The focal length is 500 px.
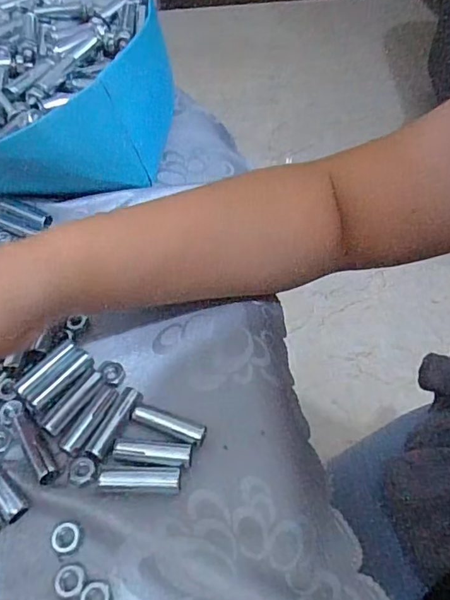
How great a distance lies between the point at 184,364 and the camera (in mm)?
293

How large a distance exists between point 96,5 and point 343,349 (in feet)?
2.978

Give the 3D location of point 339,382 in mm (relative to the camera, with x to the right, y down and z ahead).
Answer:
(254, 180, 1124)

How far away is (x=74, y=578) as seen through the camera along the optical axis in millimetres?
229

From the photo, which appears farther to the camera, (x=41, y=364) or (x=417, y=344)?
(x=417, y=344)

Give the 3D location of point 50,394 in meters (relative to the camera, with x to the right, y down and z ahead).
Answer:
(-0.094, 0.050, 0.270)

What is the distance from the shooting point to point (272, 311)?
33.0 centimetres

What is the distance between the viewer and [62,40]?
37.2cm

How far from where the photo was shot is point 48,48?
0.367 m

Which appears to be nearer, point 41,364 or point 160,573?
point 160,573

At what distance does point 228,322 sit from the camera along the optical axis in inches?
12.22

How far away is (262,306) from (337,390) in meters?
0.839

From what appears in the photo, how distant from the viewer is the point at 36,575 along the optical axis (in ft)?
0.762

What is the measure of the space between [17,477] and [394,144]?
28.7 centimetres

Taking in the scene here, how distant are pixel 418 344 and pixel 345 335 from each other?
172 millimetres

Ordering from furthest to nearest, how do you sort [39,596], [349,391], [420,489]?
[349,391] > [420,489] > [39,596]

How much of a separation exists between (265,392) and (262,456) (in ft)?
0.123

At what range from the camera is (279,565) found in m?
0.232

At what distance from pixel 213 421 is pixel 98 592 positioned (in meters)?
0.092

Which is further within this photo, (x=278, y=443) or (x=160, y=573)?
(x=278, y=443)

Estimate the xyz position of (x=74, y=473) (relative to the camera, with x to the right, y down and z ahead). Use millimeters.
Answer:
(-75, 86, 255)

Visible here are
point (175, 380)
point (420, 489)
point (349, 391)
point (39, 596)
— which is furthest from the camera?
point (349, 391)

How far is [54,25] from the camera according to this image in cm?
38.9
